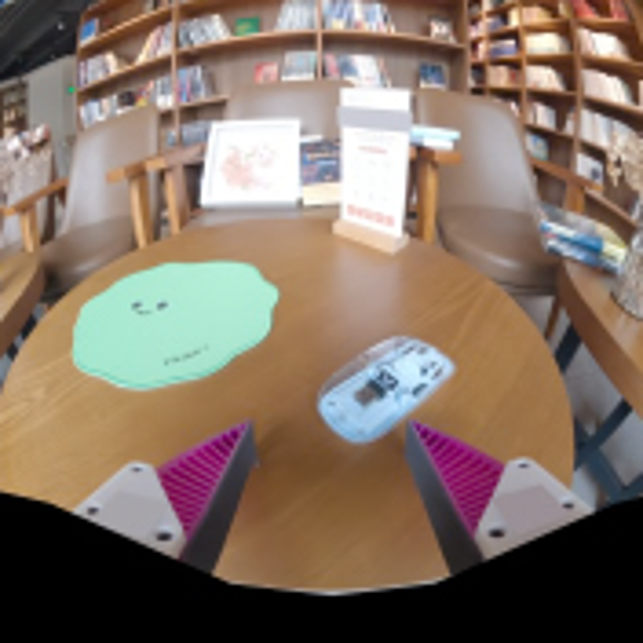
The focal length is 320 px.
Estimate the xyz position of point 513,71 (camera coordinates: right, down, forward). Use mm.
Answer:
(1949, -2539, 2000)

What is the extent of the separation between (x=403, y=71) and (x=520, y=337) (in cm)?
211.8

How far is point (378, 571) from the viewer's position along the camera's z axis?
13.4 cm

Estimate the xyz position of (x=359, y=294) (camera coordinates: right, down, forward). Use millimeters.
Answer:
(41, -30, 344)

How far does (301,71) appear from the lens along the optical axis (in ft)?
4.55

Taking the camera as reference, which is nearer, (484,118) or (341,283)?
(341,283)

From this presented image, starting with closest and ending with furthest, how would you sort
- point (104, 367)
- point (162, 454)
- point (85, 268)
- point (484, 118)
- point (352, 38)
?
point (162, 454) < point (104, 367) < point (85, 268) < point (484, 118) < point (352, 38)

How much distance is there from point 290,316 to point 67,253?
86.5cm

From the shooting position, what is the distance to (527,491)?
0.254ft

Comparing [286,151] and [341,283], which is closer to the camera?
[341,283]

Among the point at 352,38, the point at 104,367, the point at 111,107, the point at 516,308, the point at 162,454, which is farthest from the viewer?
the point at 111,107

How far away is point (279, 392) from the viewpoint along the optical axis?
0.24 metres

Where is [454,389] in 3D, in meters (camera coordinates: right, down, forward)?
(0.107, 0.055, 0.238)

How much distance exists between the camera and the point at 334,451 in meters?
0.20

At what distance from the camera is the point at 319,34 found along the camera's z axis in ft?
4.03

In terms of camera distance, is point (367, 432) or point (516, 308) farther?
point (516, 308)

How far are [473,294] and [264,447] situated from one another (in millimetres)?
281

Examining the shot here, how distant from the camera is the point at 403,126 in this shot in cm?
32.2

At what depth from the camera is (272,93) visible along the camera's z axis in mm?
867

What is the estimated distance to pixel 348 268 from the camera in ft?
1.27

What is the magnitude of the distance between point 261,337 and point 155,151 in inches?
39.68

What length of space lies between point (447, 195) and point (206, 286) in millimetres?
881

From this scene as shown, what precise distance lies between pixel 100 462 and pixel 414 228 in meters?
0.91
